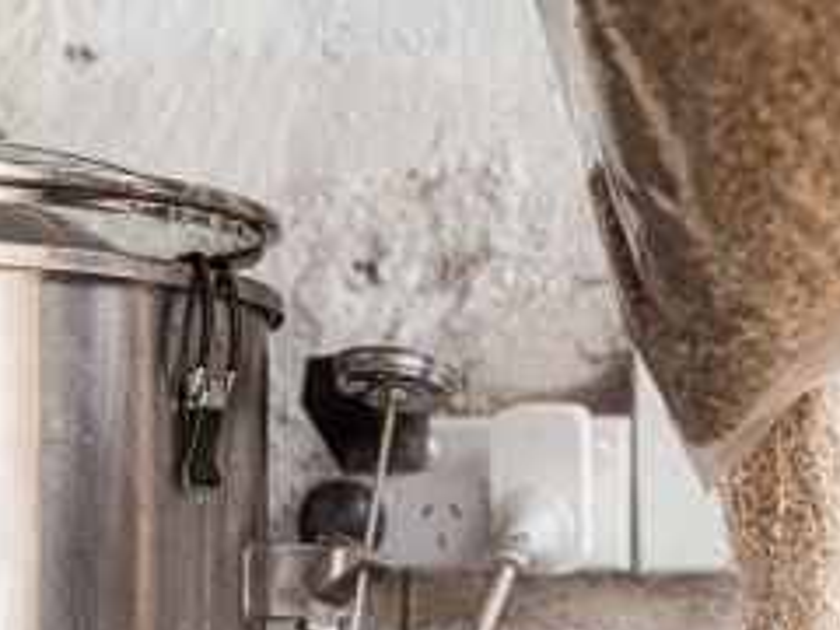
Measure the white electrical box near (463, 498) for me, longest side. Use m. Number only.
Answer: 0.11
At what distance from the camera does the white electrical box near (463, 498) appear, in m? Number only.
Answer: 1.33
